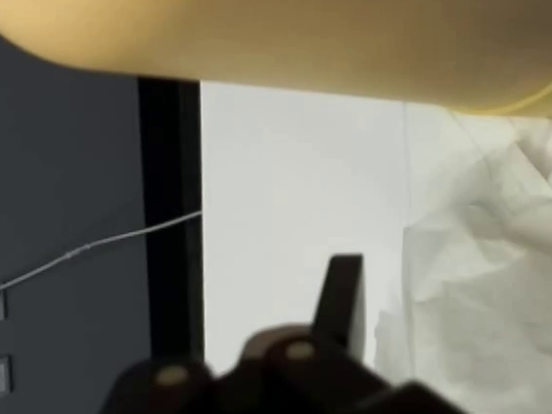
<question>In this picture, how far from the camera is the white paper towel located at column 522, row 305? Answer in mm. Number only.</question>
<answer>230</answer>
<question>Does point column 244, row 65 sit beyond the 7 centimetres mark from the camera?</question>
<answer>yes</answer>
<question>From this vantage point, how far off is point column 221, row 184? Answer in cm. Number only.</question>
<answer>41</answer>
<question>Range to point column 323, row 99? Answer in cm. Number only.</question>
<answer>35</answer>
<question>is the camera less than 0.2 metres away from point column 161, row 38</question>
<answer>yes</answer>
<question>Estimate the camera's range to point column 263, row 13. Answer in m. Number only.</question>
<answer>0.13</answer>
